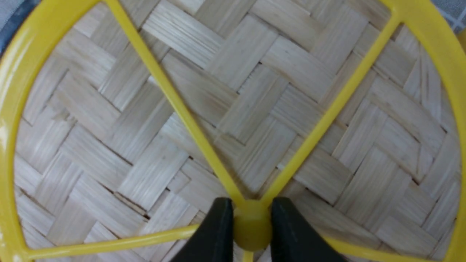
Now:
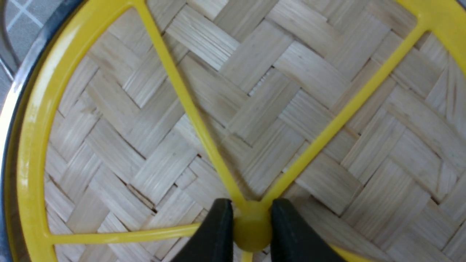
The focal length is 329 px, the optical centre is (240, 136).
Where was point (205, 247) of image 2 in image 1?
on the gripper
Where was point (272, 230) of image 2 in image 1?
on the gripper
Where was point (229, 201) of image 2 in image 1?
on the gripper
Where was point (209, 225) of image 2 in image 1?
on the gripper
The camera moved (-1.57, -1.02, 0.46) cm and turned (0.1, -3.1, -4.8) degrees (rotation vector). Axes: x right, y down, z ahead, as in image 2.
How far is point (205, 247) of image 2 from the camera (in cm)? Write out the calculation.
In image 1: it moves with the camera, so can't triangulate
Depth by eye ≈ 8.3 cm
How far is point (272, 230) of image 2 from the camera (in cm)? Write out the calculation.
In image 1: it moves with the camera, so can't triangulate
Depth by eye ≈ 10.9 cm
